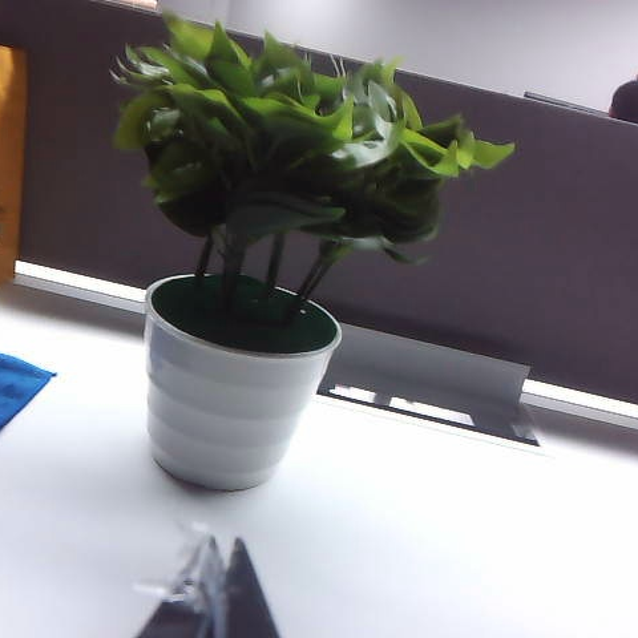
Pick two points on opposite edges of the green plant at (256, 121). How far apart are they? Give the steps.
Real size ≈ 20.3 cm
Edges: (170, 41), (405, 260)
Size in the image = sqrt((405 - 170)^2 + (260 - 41)^2) = 321 px
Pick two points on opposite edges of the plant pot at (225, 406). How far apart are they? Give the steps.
Real size ≈ 12.0 cm
Edges: (148, 369), (304, 406)
Size in the image = sqrt((304 - 148)^2 + (406 - 369)^2) = 160 px
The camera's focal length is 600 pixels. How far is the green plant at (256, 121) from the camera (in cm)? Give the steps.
Distance from the camera = focal length * real size / size in the image = 600 * 20.3 / 321 = 37.9 cm
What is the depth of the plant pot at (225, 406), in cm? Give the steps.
Distance from the camera = focal length * real size / size in the image = 600 * 12.0 / 160 = 45.0 cm
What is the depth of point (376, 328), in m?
0.77
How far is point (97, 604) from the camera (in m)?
0.35
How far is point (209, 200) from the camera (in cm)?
39.6
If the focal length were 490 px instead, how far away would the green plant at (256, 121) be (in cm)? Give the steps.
Distance from the camera = focal length * real size / size in the image = 490 * 20.3 / 321 = 31.0 cm
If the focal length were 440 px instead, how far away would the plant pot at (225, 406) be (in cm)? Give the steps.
Distance from the camera = focal length * real size / size in the image = 440 * 12.0 / 160 = 33.0 cm
